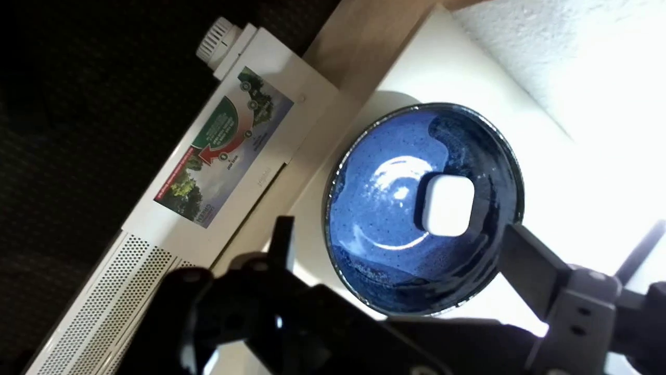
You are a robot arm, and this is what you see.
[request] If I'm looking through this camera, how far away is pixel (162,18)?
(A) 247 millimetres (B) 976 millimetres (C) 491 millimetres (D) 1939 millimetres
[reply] B
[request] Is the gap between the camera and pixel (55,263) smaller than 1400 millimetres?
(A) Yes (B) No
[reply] A
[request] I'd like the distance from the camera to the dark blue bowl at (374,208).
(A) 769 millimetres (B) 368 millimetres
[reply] B
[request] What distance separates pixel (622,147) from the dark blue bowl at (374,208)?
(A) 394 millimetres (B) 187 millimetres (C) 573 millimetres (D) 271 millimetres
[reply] D
